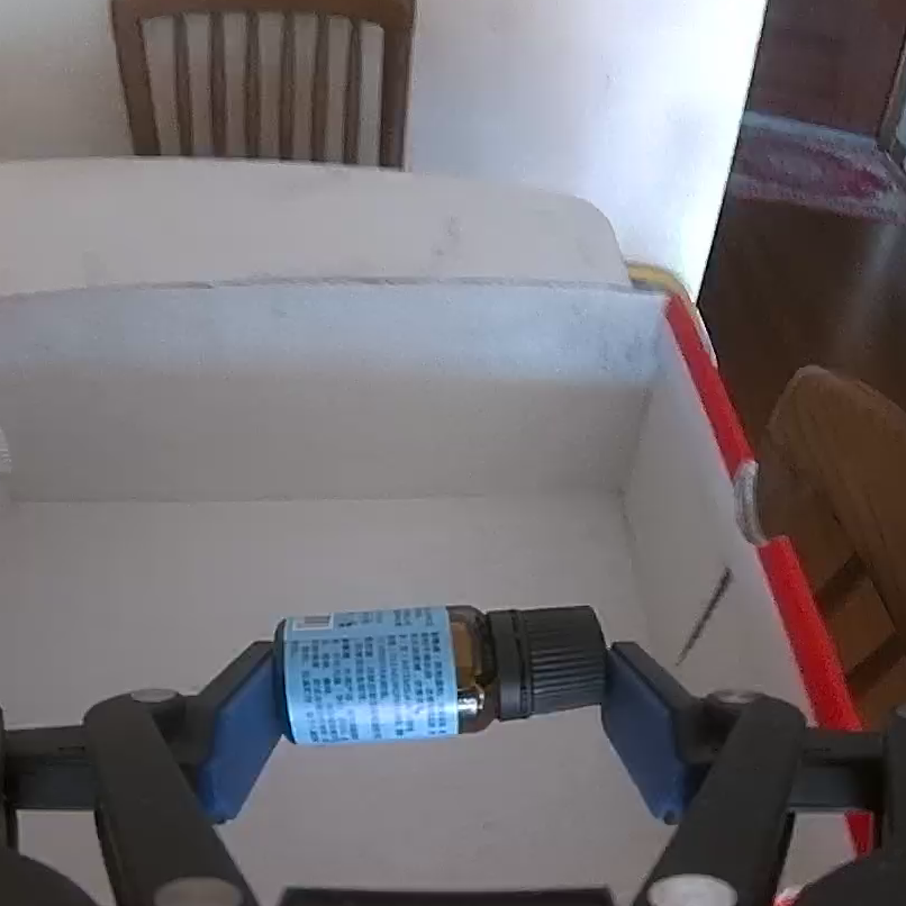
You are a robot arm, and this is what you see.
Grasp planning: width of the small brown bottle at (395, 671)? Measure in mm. The small brown bottle at (395, 671): about 19 mm.
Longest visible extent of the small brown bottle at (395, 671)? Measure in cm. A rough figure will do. 5 cm or so.
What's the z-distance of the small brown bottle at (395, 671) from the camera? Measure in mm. Somewhere near 116 mm.
